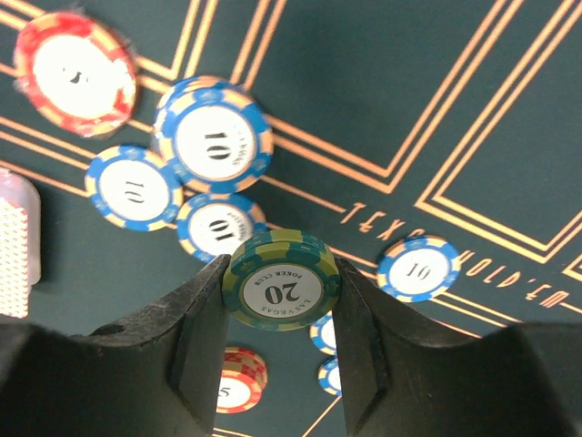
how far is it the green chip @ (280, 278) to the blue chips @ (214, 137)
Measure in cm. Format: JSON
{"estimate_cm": 5.5}
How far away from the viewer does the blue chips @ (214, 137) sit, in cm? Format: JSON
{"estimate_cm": 12.7}
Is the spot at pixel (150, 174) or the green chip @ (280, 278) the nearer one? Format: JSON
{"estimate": "green chip @ (280, 278)"}
